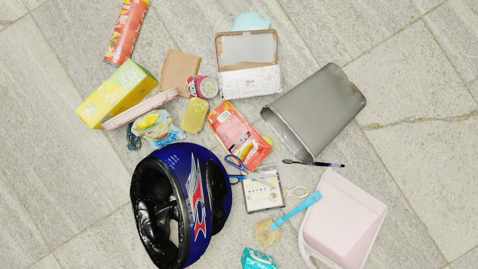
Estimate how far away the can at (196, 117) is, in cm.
100.6
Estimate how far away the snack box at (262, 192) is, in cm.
99.8
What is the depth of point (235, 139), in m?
0.948
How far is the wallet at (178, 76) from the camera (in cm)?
103.5
